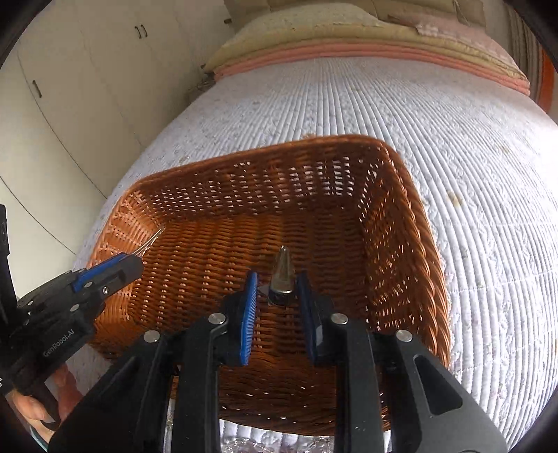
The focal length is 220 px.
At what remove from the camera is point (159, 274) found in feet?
0.625

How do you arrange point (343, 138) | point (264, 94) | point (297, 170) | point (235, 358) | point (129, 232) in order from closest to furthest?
point (235, 358) → point (343, 138) → point (297, 170) → point (129, 232) → point (264, 94)

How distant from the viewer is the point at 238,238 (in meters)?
0.191

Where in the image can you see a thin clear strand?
(153, 239)

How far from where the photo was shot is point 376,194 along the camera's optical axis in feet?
0.481

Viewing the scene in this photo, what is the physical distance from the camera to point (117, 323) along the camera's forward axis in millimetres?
156

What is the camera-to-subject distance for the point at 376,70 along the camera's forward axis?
1.559ft

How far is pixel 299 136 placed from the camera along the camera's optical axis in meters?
0.298

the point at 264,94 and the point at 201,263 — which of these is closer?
the point at 201,263

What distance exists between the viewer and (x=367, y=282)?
0.142 meters

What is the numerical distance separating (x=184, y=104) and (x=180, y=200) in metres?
1.631

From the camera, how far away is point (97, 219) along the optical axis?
34.5 cm

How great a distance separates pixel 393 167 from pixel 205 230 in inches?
6.98

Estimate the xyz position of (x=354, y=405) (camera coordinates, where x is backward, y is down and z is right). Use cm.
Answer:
(-3.9, 4.7, 2.0)

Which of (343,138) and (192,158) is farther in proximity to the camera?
(192,158)

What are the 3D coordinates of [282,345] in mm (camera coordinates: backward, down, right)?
(-133, 82, 3)

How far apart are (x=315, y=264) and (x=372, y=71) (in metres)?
0.624

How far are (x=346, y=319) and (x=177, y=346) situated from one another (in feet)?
0.219
